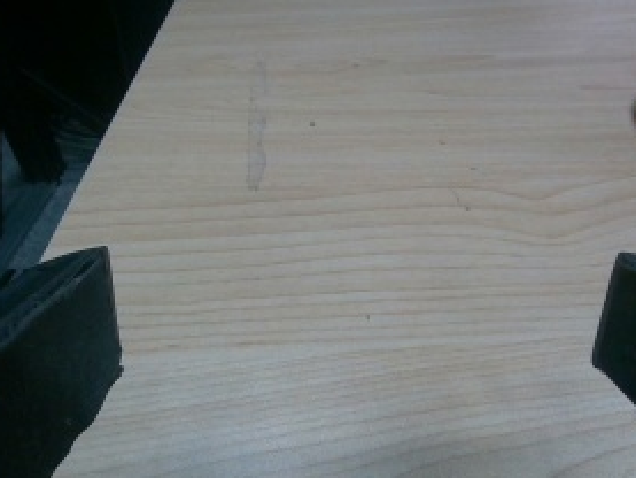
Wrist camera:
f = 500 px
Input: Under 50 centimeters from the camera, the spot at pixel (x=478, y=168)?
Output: Yes.
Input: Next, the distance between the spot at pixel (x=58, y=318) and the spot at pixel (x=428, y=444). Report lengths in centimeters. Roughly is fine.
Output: 10 centimeters.
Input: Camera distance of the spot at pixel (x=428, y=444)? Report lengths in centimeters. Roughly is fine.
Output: 13 centimeters.
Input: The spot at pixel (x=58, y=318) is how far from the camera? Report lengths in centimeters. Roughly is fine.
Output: 7 centimeters.
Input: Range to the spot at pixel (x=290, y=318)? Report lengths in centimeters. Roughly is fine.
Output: 17 centimeters.
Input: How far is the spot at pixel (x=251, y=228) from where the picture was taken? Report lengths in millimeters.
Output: 203 millimeters.
